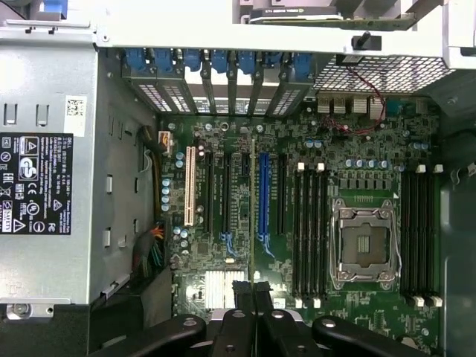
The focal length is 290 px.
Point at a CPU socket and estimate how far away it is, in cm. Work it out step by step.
Position in the image: (362, 245)
Opposite edges: (365, 207), (365, 282)
Apparent size = 282 − 207 = 75 px
Physical size ≈ 8.4 cm
Distance from the camera = focal length × physical size / apparent size = 290 × 8.4 / 75 = 32.5 cm
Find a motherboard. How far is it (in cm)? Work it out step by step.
Position in the image: (313, 202)
Opposite edges: (166, 223), (439, 224)
Apparent size = √((439 − 166)² + (224 − 223)²) = 273 px
Physical size ≈ 31.3 cm
Distance from the camera = focal length × physical size / apparent size = 290 × 31.3 / 273 = 33.2 cm
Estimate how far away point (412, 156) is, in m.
0.339
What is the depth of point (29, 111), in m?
0.184
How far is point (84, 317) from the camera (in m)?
0.181
